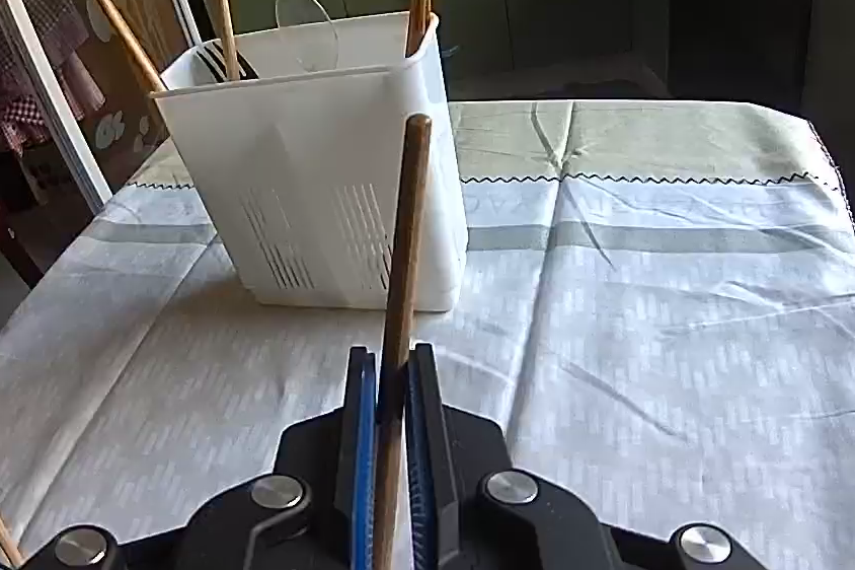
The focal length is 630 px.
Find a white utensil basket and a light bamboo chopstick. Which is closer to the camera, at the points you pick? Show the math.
White utensil basket: at (292, 157), depth ≈ 29.7 cm
Light bamboo chopstick: at (410, 221), depth ≈ 13.1 cm
Compare the depths: 13.1 < 29.7
Closer to the camera: light bamboo chopstick
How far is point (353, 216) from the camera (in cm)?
31.4
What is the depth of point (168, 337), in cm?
38.2
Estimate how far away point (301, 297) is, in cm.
37.1
